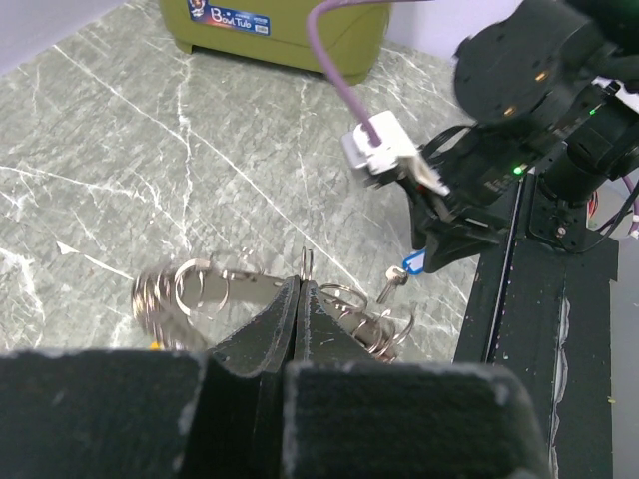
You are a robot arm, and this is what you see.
Is the spot at (x=578, y=380) or is the spot at (x=376, y=18) the farther one from the camera?
the spot at (x=376, y=18)
The spot at (x=594, y=424) is how far from the camera? I need it in meters. No need to be exact.
0.36 meters
Estimate the distance from the camera to the spot at (x=28, y=303). I need it in meters. No need to be exact.
0.38 meters
Where along the depth axis is the spot at (x=38, y=283), counting from the camera? I need it in meters. No need to be exact.
0.39 meters
What's the distance from my viewpoint to the spot at (x=274, y=205)? I need it in meters. No need to be exact.
0.47 meters
